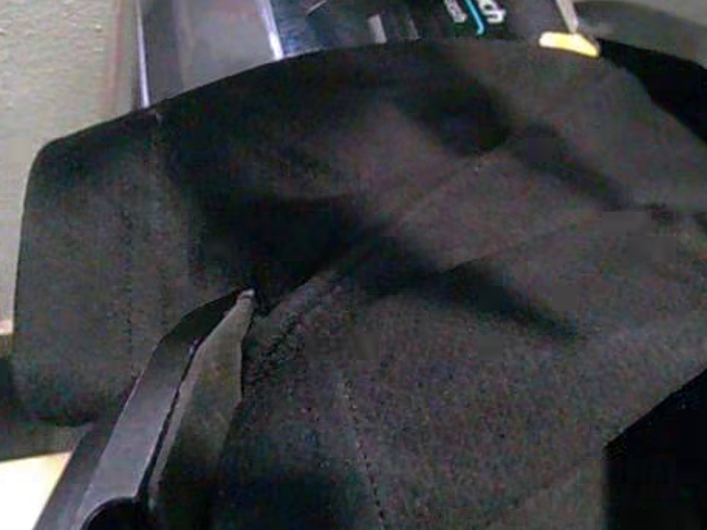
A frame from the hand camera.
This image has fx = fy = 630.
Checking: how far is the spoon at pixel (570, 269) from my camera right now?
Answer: not in view
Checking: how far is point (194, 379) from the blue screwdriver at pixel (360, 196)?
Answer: can't see any blue screwdriver
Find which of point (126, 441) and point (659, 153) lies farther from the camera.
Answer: point (659, 153)
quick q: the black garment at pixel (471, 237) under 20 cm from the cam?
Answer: yes
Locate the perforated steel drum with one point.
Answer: perforated steel drum not found
